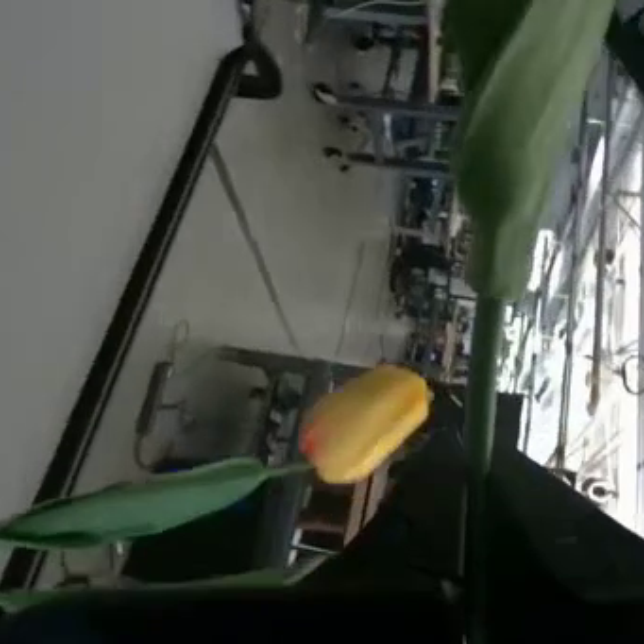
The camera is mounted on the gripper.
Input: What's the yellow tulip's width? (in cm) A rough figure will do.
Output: 3 cm
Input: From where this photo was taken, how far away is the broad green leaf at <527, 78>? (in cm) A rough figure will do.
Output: 8 cm
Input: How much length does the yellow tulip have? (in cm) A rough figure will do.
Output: 5 cm
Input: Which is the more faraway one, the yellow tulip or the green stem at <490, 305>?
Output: the yellow tulip
